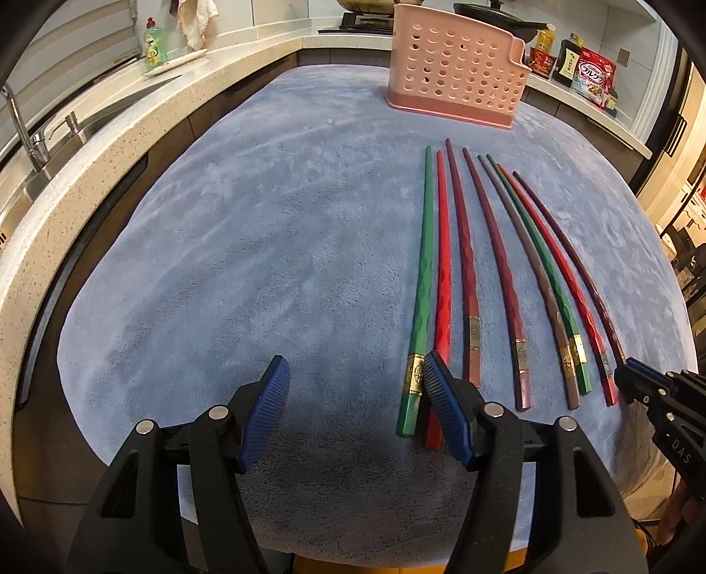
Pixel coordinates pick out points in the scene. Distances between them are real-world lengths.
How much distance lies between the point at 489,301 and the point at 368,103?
29.1cm

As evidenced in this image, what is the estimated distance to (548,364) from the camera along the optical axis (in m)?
0.127

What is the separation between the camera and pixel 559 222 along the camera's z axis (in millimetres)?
195

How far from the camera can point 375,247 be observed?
0.536ft

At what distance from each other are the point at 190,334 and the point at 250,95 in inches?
18.61

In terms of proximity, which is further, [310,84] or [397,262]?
[310,84]

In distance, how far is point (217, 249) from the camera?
0.517 feet

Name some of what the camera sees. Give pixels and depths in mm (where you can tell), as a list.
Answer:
- black pan (498,17)
- blue-grey fleece mat (264,243): 161 mm
- green dish-soap bottle (153,42)
- speckled stone counter (110,146)
- pink perforated utensil holder (459,66): 226 mm

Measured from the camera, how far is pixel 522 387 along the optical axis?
117 mm

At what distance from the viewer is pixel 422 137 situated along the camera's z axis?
0.801 feet

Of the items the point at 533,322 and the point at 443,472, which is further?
the point at 533,322

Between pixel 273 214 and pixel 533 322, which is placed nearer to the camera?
pixel 533 322

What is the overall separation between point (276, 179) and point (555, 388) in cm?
24.2

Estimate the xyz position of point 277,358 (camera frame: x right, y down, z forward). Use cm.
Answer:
(-3.4, 3.2, 11.3)

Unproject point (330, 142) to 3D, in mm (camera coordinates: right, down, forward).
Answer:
(-22, -134, 228)

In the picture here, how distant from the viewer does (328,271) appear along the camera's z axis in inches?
6.01

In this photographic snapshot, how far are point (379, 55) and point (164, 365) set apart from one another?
82.3cm

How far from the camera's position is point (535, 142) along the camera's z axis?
0.946ft
